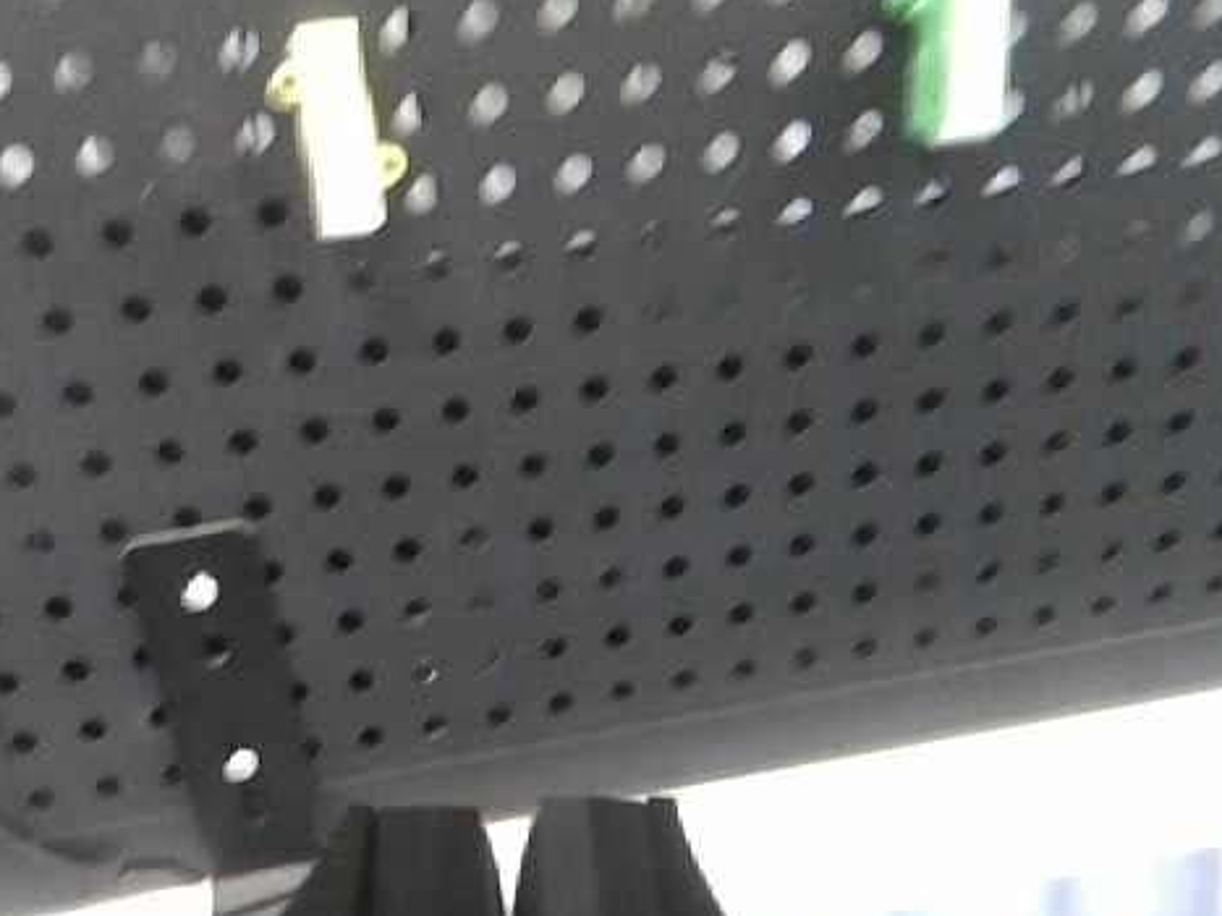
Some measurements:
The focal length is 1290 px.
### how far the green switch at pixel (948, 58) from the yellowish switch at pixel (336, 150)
Roughly 12.4 centimeters.

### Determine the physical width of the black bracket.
Close to 3.1 centimeters.

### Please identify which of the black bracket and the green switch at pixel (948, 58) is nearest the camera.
The green switch is the nearer one.

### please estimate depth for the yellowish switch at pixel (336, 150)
The yellowish switch at pixel (336, 150) sits about 25.4 centimeters away.

